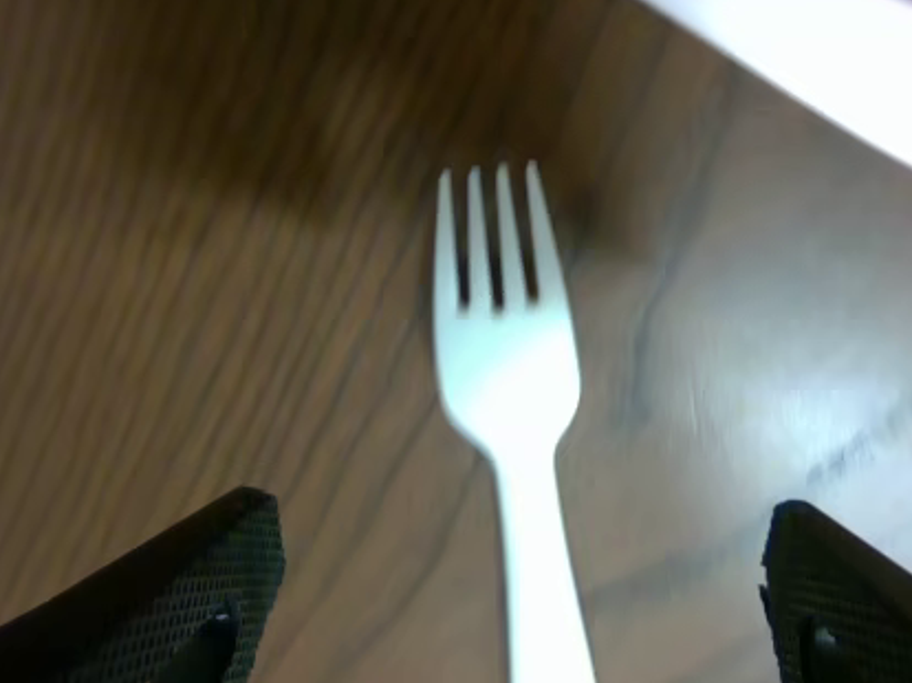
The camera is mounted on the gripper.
how much the gripper must go left-right, up-down and front-back for touching the fork at (507,351)? Report lengths in centimeters. Tell me briefly.
=> The fork at (507,351) is 0.2cm to the left, 0.5cm up and 4.5cm forward.
